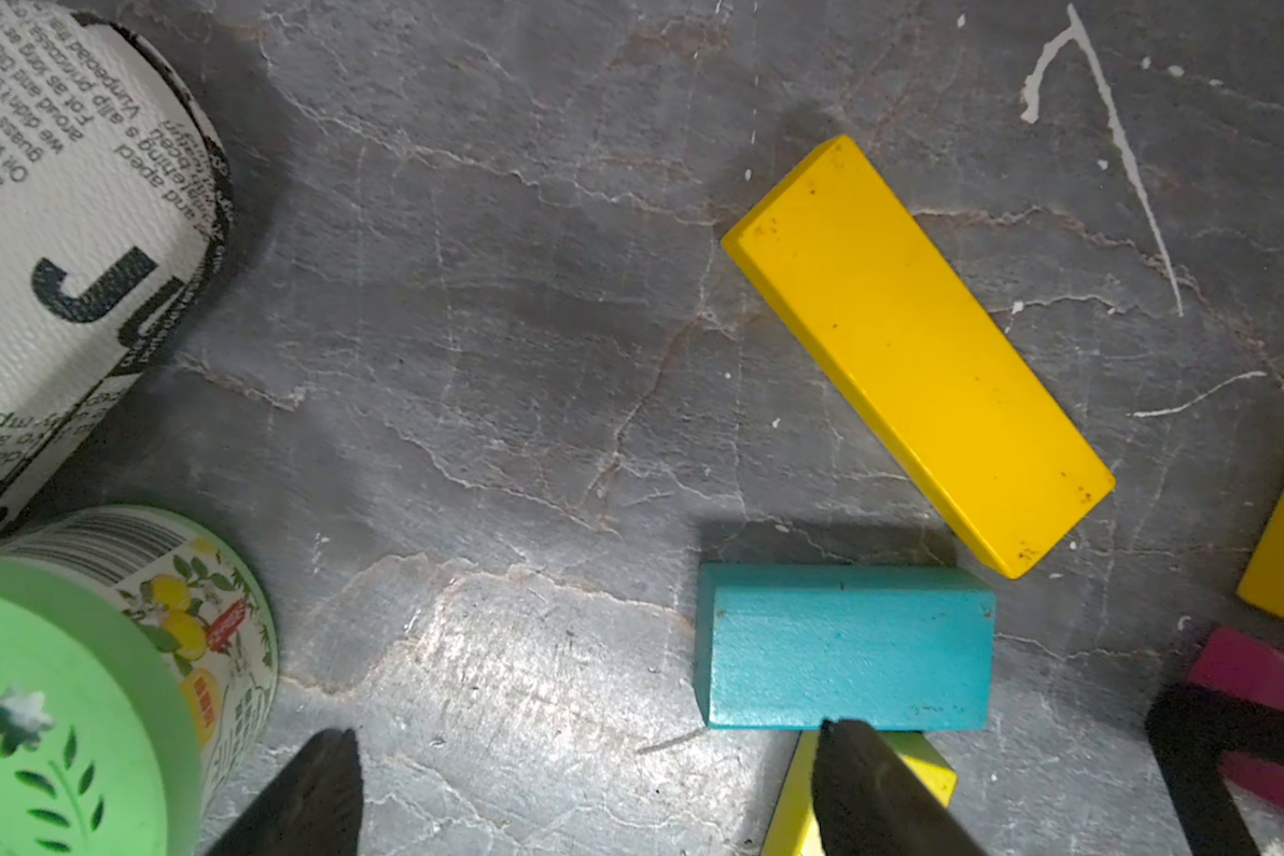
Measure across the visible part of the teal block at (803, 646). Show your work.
Physical span ~ 6.3 cm
Opposite edges: (696, 645), (992, 650)
Span in the image = sqrt((992 - 696)**2 + (650 - 645)**2) = 296 px
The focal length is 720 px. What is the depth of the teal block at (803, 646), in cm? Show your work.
Distance = focal length * physical span / span in the image = 720 * 6.3 / 296 = 15.3 cm
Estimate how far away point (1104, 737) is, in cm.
17.1
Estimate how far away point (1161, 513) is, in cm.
16.9
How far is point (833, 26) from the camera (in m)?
0.157
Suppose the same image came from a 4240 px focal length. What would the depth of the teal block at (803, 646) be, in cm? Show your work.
Distance = focal length * physical span / span in the image = 4240 * 6.3 / 296 = 90.2 cm
